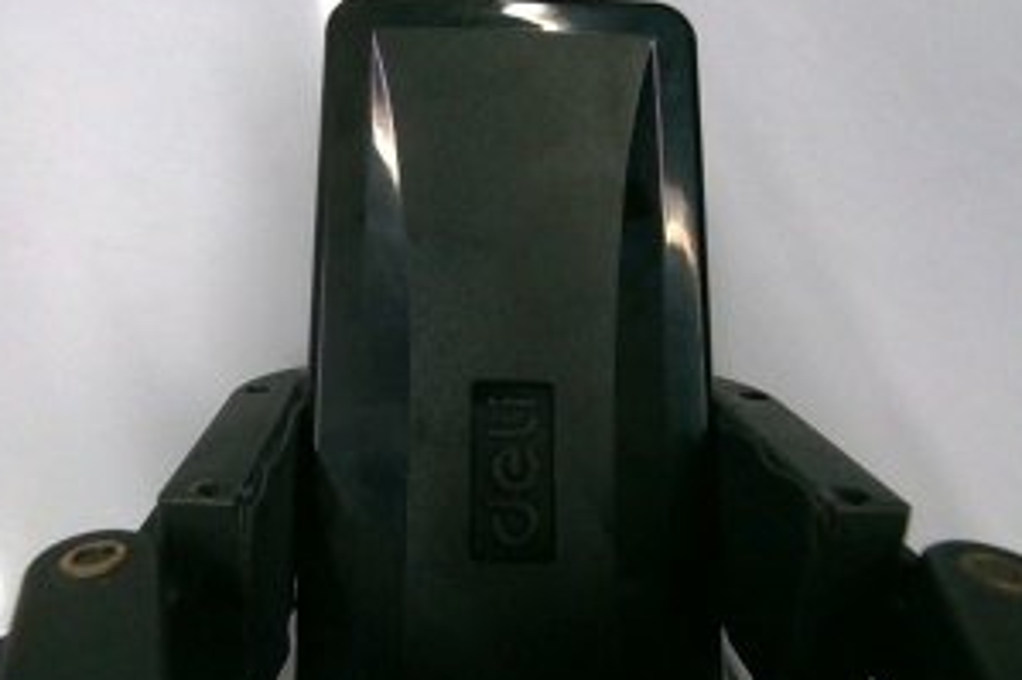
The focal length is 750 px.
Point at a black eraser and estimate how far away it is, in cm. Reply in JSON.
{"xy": [511, 384], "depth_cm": 7.7}
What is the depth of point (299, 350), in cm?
11.7
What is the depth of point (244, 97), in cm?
12.3
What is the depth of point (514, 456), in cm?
7.6
